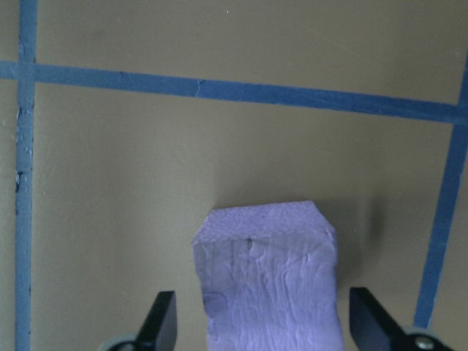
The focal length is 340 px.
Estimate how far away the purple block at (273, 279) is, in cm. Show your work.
Actual size ≈ 5.3 cm
Edge pixels: (200, 285), (334, 275)
Size in pixels = √((334 - 200)² + (285 - 275)²) = 134 px
Depth = focal length · actual size / size in pixels = 340 · 5.3 / 134 = 13.4 cm
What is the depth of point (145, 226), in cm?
19.3
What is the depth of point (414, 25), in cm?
17.1
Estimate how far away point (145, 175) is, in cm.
18.9
